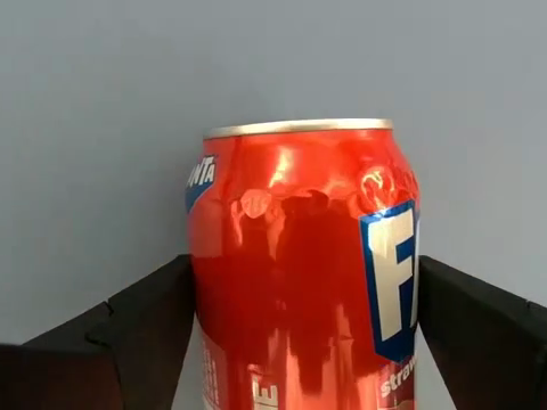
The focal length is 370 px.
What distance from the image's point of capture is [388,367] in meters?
0.086

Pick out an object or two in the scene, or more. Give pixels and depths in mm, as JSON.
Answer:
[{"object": "red Fanta can", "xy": [300, 268], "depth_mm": 83}]

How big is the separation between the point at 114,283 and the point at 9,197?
38 millimetres

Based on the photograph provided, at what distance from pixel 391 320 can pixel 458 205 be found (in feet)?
0.259

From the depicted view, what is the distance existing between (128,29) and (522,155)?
5.98 inches

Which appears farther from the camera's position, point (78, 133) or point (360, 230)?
point (78, 133)

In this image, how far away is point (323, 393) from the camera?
0.083 m

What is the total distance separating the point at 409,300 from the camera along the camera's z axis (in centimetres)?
8.8

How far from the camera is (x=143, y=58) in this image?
0.345ft

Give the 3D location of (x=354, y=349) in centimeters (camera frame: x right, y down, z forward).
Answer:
(1.9, 3.3, 8.4)

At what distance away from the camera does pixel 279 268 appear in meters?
0.084

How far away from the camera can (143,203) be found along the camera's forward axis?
0.112 m

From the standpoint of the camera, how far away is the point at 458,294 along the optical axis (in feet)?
0.267

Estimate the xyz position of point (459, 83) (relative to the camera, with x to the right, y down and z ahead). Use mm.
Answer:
(68, -44, 135)

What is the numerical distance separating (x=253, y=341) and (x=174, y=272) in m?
0.025

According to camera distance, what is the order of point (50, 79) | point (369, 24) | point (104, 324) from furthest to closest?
point (369, 24) → point (50, 79) → point (104, 324)

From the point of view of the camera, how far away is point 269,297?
0.278ft

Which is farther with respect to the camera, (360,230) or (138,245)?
(138,245)
